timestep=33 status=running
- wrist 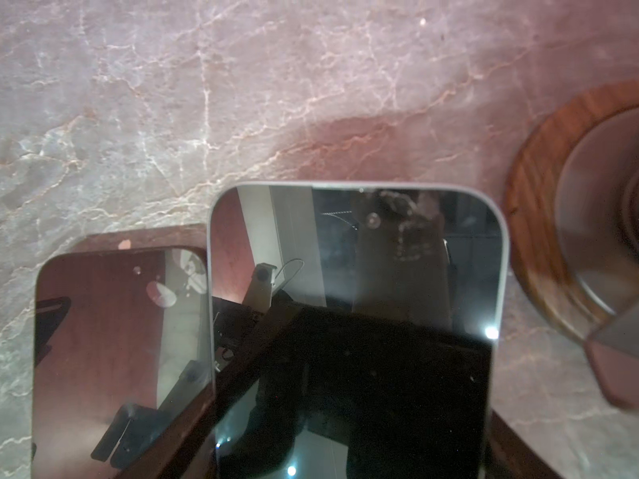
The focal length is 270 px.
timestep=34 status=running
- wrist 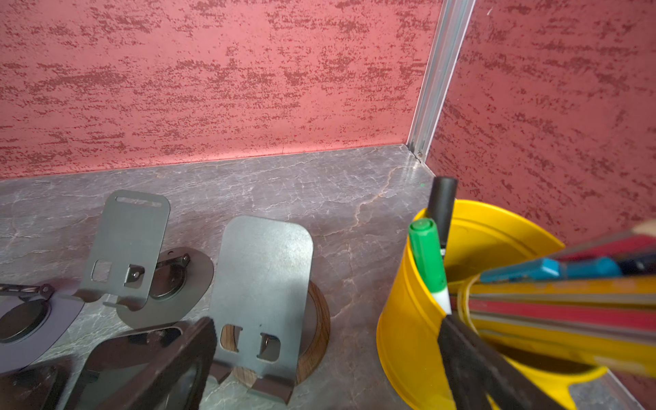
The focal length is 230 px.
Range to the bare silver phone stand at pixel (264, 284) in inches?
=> Roughly 6.2 inches.
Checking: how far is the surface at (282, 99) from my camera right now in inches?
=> Looks like 15.3 inches.
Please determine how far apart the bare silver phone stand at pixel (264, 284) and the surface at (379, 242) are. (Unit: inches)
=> roughly 6.3 inches
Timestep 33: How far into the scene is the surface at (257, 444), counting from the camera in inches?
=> 3.0 inches, roughly.
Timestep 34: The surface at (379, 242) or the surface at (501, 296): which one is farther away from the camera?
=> I'd go with the surface at (379, 242).
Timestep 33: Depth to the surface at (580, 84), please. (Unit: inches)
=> About 3.8 inches.
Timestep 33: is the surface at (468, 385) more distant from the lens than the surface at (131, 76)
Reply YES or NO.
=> NO.
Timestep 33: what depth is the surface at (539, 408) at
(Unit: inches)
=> The surface at (539, 408) sits about 3.6 inches away.
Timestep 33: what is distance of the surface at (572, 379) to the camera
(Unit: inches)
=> Roughly 3.6 inches.
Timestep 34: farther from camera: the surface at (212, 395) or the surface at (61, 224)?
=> The surface at (61, 224) lies farther out.
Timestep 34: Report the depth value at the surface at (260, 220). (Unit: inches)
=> It's roughly 6.5 inches from the lens.
